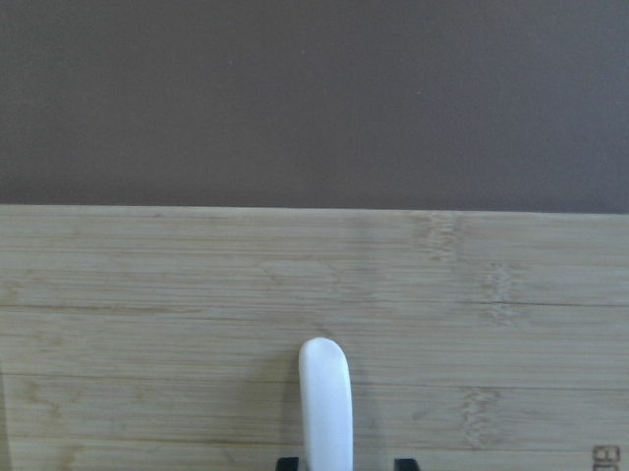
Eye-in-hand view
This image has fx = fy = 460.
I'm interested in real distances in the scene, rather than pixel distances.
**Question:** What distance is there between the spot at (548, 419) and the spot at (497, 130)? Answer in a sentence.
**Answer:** Taking depth into account, the spot at (548, 419) and the spot at (497, 130) are 11.3 cm apart.

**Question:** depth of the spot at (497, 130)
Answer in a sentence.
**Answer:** The camera's distance to the spot at (497, 130) comes out to 18.7 cm.

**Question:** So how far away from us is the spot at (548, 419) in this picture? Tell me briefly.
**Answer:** The depth at the spot at (548, 419) is 16.8 cm.

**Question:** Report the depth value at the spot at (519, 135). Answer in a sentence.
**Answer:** The spot at (519, 135) appears at a camera distance of 18.6 cm.

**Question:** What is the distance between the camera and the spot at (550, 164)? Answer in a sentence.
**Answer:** From where the picture was taken, the spot at (550, 164) is about 18.6 cm away.

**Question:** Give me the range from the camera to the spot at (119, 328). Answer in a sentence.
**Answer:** The distance from the camera to the spot at (119, 328) is 17.0 cm.

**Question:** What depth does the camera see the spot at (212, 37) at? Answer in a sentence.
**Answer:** Judging by eye, the spot at (212, 37) is 19.0 cm from the camera.

